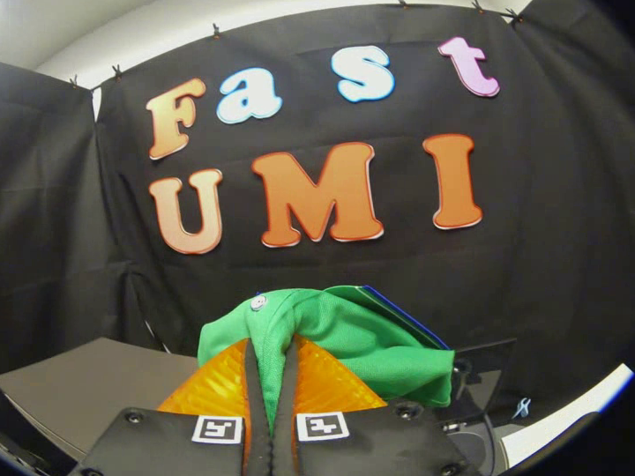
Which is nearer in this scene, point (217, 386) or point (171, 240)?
point (217, 386)

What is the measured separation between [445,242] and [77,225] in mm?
1314

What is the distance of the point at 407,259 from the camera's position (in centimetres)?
83.6

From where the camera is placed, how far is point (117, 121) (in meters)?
0.998

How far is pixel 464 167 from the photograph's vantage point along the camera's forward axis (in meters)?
0.792

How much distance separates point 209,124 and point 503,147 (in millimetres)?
1042

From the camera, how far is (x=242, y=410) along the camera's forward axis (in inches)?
3.00

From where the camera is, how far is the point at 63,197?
0.783m

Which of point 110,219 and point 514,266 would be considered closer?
point 514,266

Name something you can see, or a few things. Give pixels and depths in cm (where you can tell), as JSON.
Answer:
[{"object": "small square black-and-white marker", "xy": [217, 428], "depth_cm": 6.0}, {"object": "flat grey panel", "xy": [95, 395], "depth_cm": 27.8}, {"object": "green garment", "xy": [351, 333]}, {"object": "small pale button", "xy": [257, 301]}, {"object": "white strip", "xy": [567, 412]}]

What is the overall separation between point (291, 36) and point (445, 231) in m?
1.003

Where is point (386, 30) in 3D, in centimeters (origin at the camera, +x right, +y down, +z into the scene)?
(31.6, -89.6, 81.1)

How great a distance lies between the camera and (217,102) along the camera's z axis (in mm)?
925

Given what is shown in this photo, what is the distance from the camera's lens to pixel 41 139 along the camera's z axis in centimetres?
67.8

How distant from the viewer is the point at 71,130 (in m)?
0.831

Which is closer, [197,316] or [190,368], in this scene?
[190,368]

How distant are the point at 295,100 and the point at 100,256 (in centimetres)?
102.1

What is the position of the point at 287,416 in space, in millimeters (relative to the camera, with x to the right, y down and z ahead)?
(-7, 65, 75)
